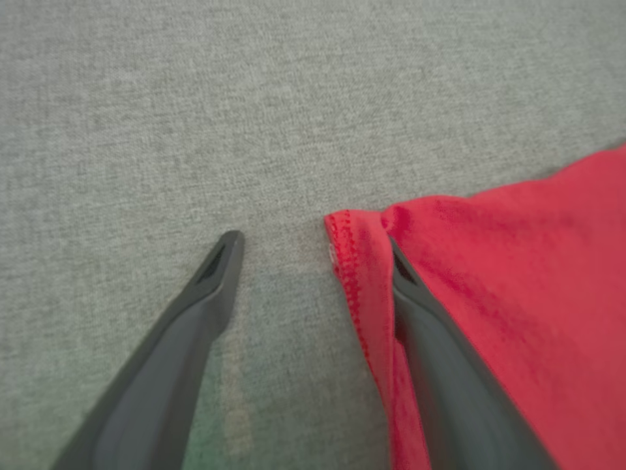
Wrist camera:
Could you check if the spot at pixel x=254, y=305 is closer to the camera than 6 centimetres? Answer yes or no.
no
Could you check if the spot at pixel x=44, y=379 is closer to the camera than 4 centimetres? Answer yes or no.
no
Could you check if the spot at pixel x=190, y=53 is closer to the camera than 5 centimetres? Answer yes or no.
no
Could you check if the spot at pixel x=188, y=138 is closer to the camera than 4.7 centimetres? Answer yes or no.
no
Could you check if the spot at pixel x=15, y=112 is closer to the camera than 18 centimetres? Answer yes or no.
yes
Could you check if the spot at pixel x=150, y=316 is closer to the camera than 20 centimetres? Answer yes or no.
yes
